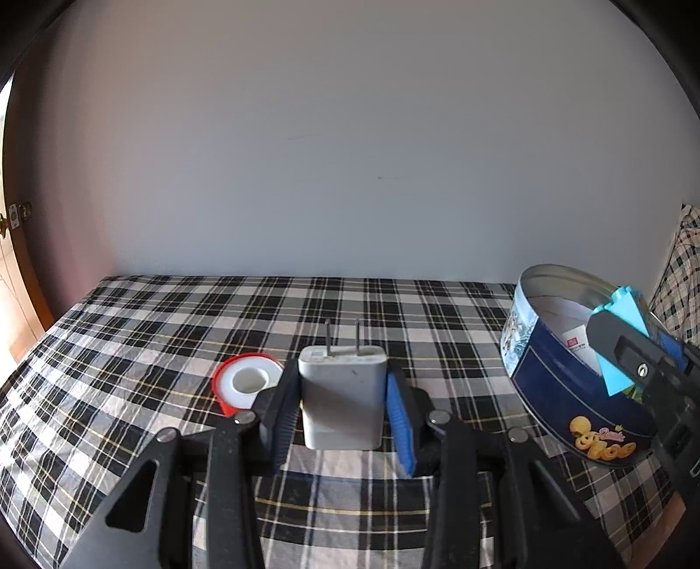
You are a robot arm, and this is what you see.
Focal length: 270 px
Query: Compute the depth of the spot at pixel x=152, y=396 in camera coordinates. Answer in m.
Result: Depth: 0.175 m.
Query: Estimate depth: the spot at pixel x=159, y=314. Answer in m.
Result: That's 0.279 m.
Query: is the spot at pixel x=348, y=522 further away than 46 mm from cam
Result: Yes
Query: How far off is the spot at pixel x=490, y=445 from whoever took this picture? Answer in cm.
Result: The depth is 6.6 cm.
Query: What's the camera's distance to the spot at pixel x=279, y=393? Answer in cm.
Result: 9.0 cm from the camera.
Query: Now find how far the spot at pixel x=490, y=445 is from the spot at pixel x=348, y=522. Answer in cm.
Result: That's roughly 10.0 cm.
